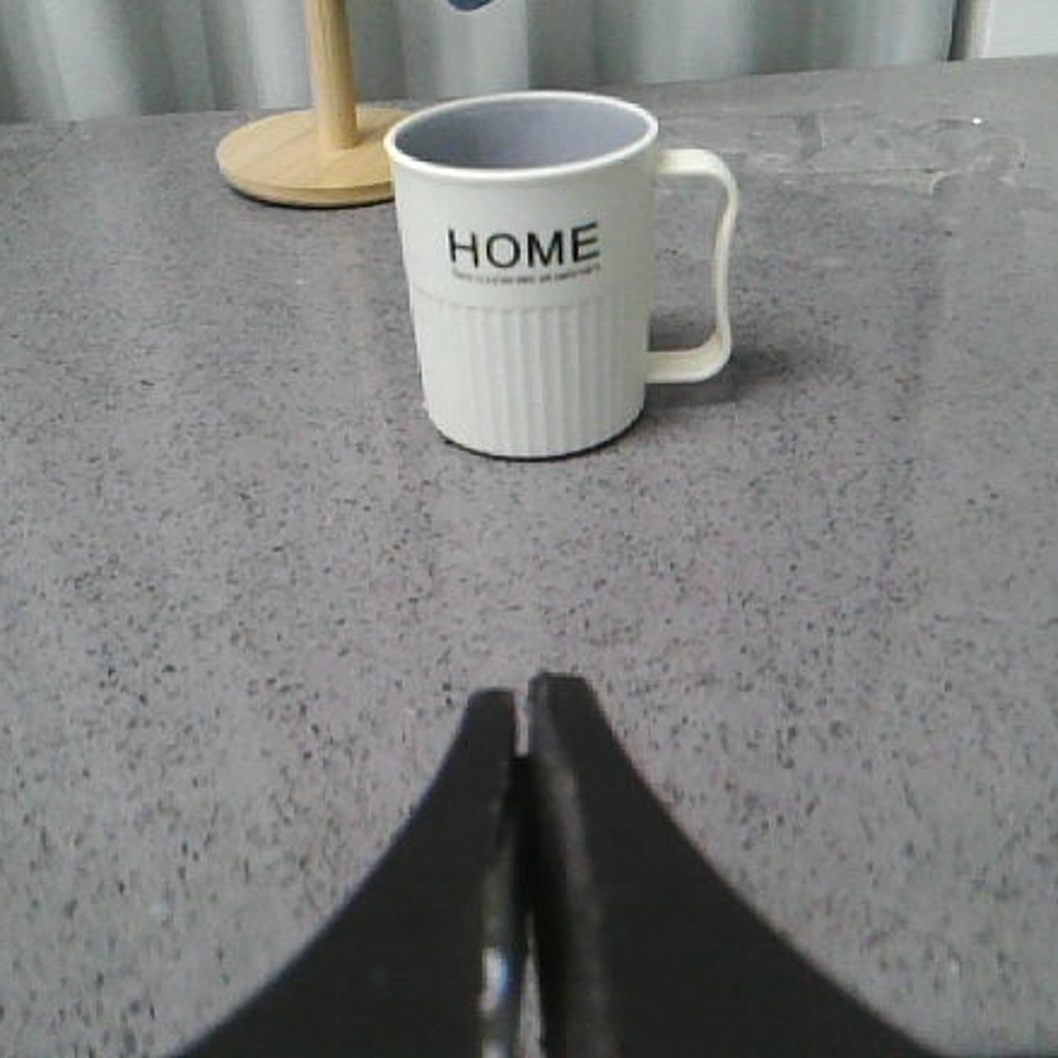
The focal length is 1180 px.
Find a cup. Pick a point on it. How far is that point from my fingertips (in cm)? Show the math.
Where the fingertips would meet: pixel (545, 775), depth ≈ 11.7 cm
Cup: pixel (524, 191), depth ≈ 31.4 cm
Ahead = object depth − fingertip depth = 31.4 − 11.7 = 19.7 cm
Right of the fingertips ≈ -0.4 cm
Down from the fingertips ≈ -10.2 cm
Straight-line distance = √(ahead² + right² + down²) = √(19.7² + (-0.4)² + (-10.2)²) = 22.2 cm
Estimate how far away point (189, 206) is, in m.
0.596
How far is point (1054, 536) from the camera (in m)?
0.327
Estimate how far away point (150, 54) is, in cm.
73.4
